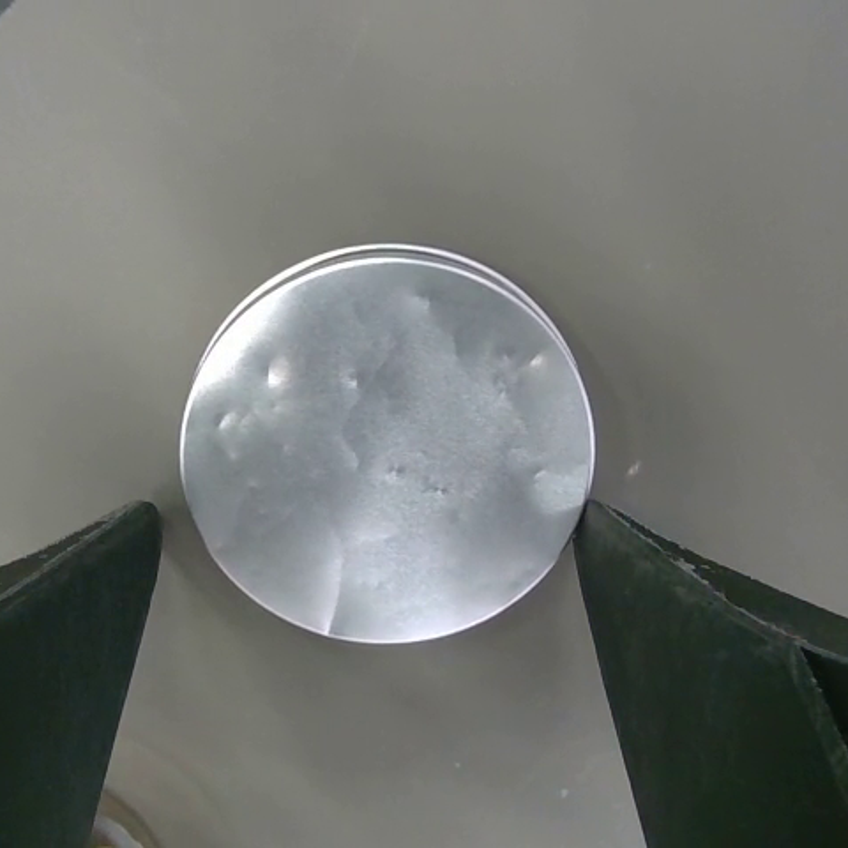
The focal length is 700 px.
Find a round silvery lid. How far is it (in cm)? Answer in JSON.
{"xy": [389, 440], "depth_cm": 13.4}
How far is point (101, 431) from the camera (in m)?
0.14
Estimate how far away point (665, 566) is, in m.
0.11
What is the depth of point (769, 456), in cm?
14.8
